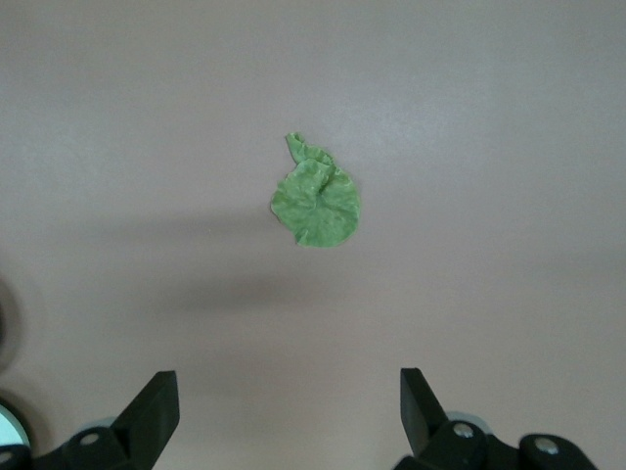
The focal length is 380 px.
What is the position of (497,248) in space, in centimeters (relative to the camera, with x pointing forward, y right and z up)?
(49.0, 23.7, -1.5)

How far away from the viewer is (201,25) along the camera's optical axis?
45.1 centimetres

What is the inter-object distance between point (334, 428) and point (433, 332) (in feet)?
0.659

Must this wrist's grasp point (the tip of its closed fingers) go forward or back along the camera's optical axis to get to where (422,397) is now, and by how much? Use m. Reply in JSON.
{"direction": "back", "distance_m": 0.039}

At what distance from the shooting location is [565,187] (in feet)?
1.554

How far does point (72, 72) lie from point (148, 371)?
0.406 meters

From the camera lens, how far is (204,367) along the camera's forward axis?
20.94 inches

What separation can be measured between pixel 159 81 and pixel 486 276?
0.485 meters

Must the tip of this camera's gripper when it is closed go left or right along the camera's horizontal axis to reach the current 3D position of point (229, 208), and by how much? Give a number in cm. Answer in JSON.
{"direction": "left", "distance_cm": 10.0}

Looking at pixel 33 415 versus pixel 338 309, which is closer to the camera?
pixel 338 309

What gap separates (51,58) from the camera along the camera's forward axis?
1.516ft

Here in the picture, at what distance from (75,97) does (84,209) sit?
14.0cm

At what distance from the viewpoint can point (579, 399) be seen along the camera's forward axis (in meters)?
0.526

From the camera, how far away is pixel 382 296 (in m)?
0.506

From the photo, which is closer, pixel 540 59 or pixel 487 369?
pixel 540 59

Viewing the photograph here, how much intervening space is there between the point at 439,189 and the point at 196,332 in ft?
1.240

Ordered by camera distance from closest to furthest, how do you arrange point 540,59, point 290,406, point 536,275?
point 540,59, point 536,275, point 290,406

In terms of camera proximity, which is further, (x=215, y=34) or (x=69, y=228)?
(x=69, y=228)

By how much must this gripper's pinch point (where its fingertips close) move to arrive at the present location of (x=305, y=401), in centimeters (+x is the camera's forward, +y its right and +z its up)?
(37.4, -0.3, -17.6)

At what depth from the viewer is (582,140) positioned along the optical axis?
463 mm

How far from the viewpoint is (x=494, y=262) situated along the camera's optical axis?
1.621 feet

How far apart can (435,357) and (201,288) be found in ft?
1.099

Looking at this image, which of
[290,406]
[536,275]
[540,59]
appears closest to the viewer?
[540,59]

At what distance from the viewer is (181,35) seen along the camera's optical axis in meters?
0.453

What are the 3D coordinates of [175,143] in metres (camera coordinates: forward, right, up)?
(0.477, -0.177, 0.118)

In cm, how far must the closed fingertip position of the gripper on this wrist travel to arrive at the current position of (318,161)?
34.6

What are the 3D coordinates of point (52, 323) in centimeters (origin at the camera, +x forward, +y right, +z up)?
(52.6, -36.9, -12.2)
